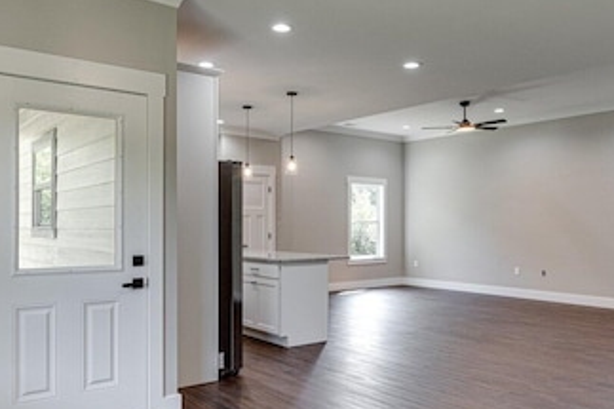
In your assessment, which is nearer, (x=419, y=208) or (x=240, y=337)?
(x=240, y=337)

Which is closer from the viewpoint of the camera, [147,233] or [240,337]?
[147,233]

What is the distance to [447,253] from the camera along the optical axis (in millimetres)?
10686

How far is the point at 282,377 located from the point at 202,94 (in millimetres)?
2389

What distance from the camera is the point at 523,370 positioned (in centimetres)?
486

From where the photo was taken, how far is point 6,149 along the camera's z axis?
319 centimetres

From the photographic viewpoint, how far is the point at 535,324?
7.05m

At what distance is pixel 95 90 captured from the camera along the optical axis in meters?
3.49

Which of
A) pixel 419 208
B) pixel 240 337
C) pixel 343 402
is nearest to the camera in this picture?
pixel 343 402

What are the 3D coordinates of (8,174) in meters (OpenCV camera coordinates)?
(-1.64, -0.16, 3.19)

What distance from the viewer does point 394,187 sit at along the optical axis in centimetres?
1151

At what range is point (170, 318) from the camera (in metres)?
3.82

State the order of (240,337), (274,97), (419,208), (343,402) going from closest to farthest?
(343,402) → (240,337) → (274,97) → (419,208)

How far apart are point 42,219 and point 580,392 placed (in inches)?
156

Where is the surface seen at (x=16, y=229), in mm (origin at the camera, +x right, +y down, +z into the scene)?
(-1616, 144, 3210)

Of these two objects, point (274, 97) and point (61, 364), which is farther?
point (274, 97)

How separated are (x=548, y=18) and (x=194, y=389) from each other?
3.94 meters

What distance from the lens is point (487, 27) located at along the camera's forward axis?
14.9 feet

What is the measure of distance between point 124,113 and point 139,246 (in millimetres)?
833

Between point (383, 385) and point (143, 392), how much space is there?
187cm

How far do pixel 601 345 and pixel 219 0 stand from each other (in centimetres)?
505

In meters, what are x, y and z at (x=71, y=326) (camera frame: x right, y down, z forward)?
(-1.38, 0.72, 3.34)

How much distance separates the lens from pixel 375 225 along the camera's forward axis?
1129 centimetres
